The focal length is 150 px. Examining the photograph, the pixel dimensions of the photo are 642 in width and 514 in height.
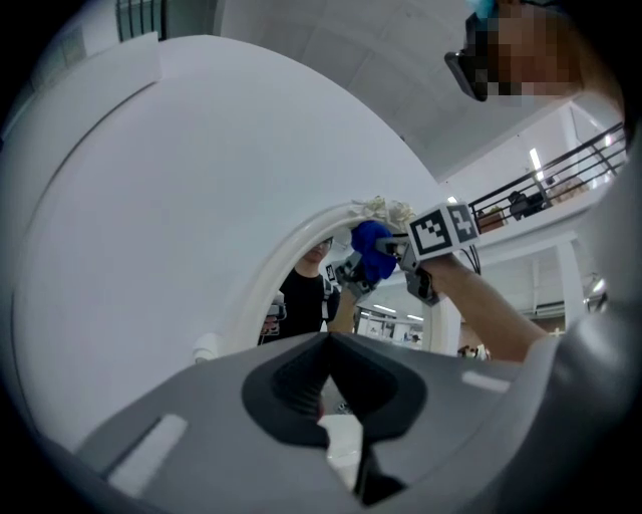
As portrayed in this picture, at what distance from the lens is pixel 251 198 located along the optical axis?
0.25 m

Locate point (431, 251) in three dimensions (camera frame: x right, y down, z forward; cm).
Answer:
(14.1, -0.7, 17.5)

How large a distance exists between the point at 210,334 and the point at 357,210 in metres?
0.34

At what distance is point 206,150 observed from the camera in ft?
0.77

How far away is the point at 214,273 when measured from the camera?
20.4 cm

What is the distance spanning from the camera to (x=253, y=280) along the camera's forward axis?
206 millimetres

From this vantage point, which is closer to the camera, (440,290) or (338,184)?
(440,290)

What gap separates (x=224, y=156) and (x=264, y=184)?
0.12m

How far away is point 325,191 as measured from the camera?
320mm

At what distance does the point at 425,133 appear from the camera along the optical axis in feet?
8.26

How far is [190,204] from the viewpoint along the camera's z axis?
8.12 inches

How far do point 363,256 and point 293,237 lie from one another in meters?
0.16

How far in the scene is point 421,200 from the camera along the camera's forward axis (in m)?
0.53

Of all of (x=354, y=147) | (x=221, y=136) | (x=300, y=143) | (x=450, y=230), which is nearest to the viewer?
(x=450, y=230)

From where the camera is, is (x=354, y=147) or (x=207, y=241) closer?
(x=207, y=241)

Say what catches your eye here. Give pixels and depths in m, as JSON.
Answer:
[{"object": "cloth", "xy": [372, 252], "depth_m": 0.308}]

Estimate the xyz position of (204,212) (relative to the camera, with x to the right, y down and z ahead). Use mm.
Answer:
(-206, -76, 214)
